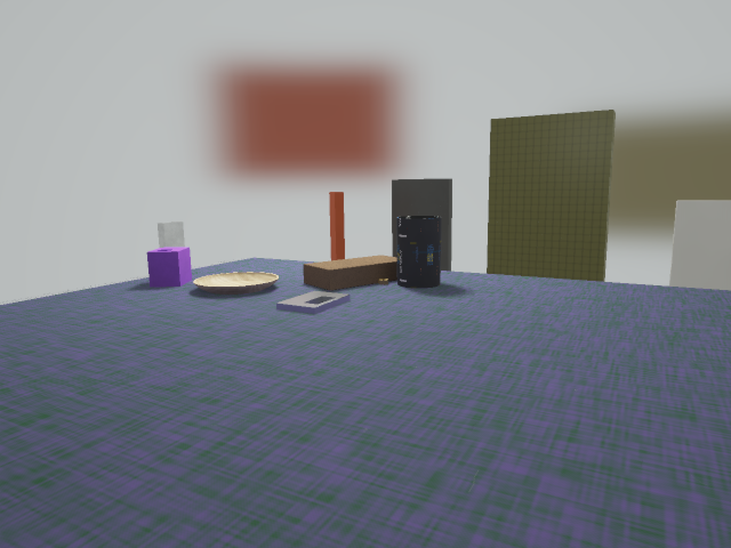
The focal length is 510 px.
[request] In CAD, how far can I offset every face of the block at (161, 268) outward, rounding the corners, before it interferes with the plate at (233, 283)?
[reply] around 4.1 cm
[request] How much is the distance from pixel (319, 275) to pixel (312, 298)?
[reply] around 12.7 cm
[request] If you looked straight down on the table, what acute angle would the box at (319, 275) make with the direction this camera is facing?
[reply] around 54°
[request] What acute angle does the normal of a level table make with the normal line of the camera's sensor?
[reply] around 80°
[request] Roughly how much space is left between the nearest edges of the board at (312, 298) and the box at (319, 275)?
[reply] around 4.7 cm
